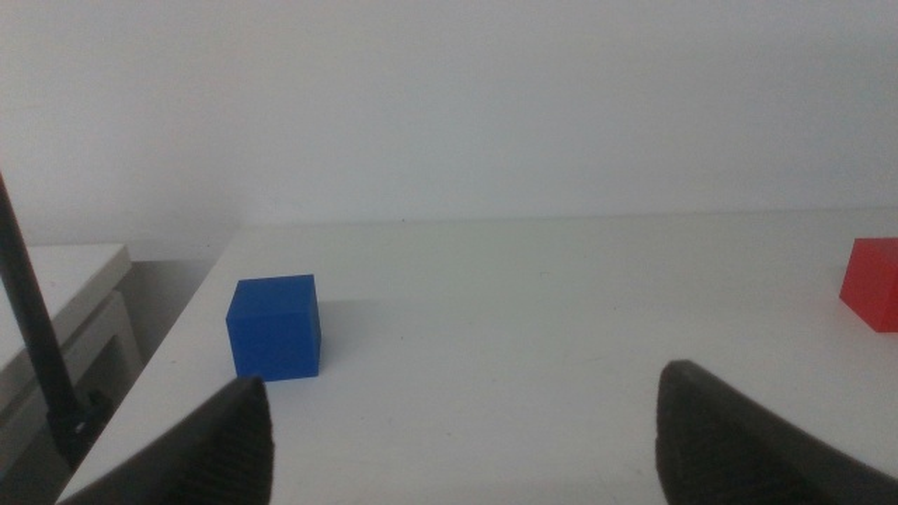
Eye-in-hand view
In which direction, rightward or leftward from the camera, would a sideways sweep of the blue cube at (272, 313) bring it into contact with the red cube at (867, 293)?
Answer: Rightward
From the viewpoint of someone standing in front of the camera but facing toward the lens, on which side, right or left, does the blue cube at (272, 313) sit relative to the red cube at (867, 293)?
Answer: Right
